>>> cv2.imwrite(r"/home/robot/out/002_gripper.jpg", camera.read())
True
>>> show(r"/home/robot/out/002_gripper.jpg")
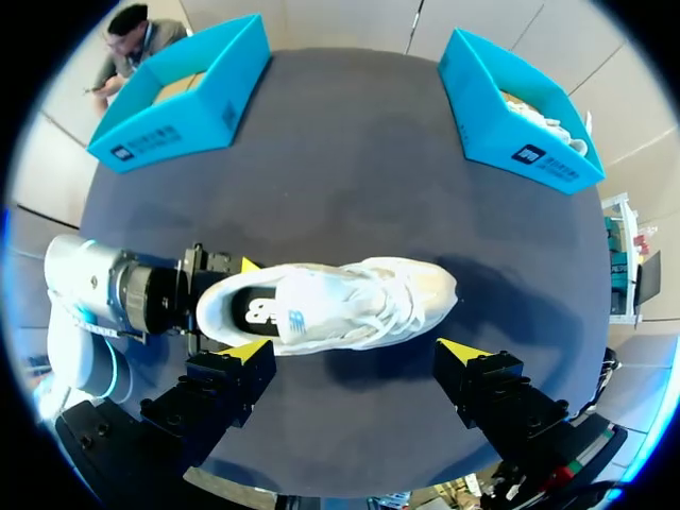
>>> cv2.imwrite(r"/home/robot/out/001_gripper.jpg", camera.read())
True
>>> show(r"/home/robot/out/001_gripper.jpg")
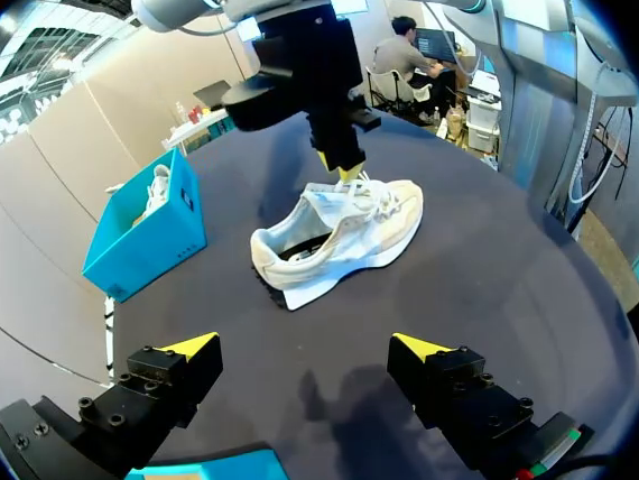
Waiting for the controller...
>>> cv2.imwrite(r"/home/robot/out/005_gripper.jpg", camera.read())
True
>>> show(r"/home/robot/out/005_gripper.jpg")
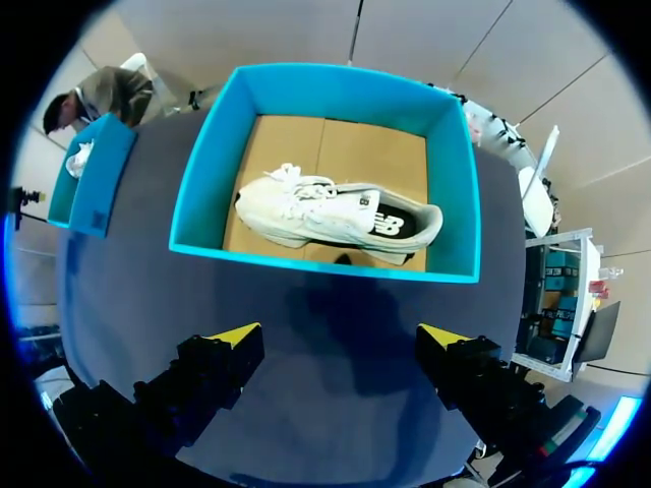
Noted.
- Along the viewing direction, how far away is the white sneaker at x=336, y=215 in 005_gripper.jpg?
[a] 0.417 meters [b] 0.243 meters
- b
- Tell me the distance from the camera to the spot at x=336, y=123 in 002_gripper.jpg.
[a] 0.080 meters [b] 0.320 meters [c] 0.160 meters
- b
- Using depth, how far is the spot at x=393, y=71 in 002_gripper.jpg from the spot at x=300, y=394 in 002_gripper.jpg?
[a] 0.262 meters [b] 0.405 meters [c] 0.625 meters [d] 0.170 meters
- c
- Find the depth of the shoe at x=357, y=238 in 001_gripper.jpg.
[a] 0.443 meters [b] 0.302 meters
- b
